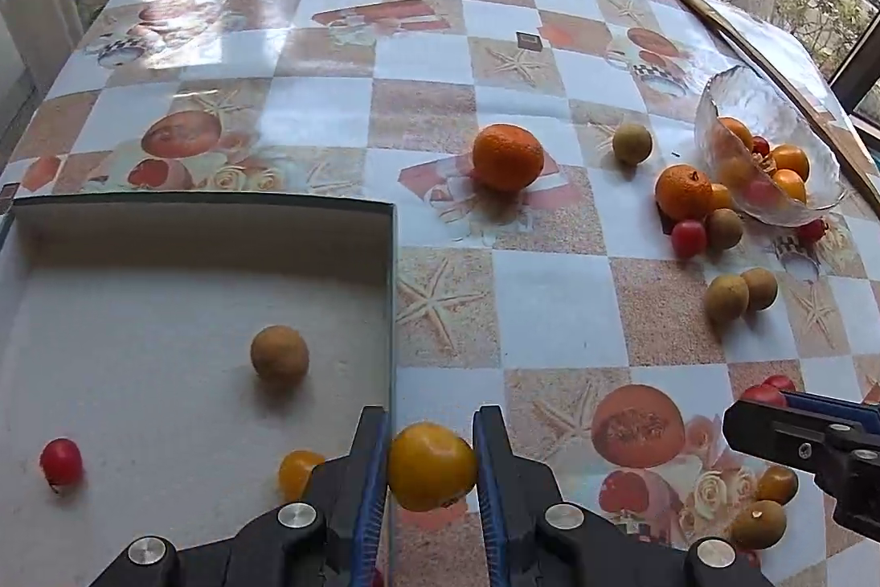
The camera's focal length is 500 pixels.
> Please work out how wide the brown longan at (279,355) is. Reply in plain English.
The breadth of the brown longan at (279,355) is about 0.024 m.
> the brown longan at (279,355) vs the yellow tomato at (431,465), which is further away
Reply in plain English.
Between the brown longan at (279,355) and the yellow tomato at (431,465), the more distant from the lens is the brown longan.
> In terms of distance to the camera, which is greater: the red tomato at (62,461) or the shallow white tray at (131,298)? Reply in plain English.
For the red tomato at (62,461) versus the shallow white tray at (131,298), the deeper object is the shallow white tray.
